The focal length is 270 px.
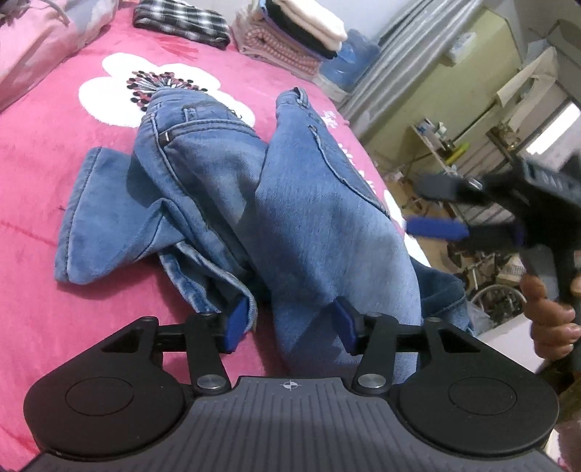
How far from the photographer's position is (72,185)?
151 millimetres

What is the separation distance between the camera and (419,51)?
3.855ft

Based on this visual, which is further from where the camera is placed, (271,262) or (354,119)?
(354,119)

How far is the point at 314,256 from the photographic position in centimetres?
13.9

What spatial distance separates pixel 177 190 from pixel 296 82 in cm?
54.3

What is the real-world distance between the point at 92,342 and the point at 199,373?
0.342 ft

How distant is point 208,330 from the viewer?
3.43 inches

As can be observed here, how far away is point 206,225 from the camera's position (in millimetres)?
165

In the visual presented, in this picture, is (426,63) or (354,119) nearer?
(426,63)

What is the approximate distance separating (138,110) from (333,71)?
1573 mm

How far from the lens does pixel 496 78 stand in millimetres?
1401

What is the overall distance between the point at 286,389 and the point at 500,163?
318.4cm

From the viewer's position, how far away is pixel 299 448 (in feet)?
0.13

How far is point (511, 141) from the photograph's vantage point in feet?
6.70

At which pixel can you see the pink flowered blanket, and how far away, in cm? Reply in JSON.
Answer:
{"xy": [73, 120], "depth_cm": 17.4}

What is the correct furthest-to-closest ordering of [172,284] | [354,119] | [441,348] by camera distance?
1. [354,119]
2. [172,284]
3. [441,348]

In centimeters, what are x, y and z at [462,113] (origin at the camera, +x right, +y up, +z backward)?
(138.4, 102.1, -171.6)

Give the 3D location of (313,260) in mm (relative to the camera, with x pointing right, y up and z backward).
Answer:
(12, -11, -139)
